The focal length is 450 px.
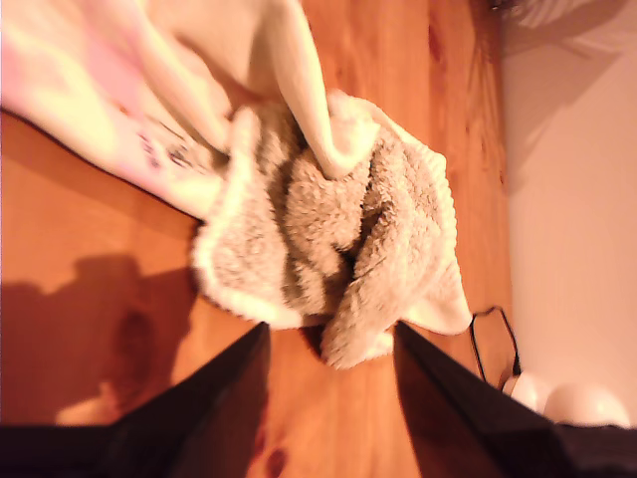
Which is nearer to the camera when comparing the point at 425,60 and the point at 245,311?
the point at 245,311

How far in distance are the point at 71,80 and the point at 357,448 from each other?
264 millimetres

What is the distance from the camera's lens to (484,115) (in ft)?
1.896

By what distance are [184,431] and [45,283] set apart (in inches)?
4.87

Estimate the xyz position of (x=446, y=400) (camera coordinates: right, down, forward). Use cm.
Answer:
(2.4, 3.2, 9.0)

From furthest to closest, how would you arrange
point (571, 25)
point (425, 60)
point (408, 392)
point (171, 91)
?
1. point (571, 25)
2. point (425, 60)
3. point (171, 91)
4. point (408, 392)

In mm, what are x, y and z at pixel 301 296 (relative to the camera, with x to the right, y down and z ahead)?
(-13, 32, 248)

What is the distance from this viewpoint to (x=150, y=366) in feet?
0.642

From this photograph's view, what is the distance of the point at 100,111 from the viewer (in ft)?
0.587

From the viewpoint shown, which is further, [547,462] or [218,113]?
[218,113]

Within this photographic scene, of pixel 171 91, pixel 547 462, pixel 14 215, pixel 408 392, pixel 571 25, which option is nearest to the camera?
pixel 547 462

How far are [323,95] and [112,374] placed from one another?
151mm

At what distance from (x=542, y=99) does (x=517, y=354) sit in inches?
13.72

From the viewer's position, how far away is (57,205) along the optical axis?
0.174 metres

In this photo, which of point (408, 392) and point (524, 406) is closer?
point (524, 406)

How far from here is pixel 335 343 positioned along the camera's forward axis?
0.256 m

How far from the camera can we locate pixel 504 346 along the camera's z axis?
535 millimetres

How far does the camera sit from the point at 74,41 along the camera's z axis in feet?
0.582

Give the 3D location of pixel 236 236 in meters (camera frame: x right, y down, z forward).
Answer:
(-0.042, -0.001, 0.217)

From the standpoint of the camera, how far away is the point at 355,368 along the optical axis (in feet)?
1.012

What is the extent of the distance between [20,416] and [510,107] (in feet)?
2.203

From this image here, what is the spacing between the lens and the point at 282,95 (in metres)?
0.215

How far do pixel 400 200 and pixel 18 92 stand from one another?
0.529 ft
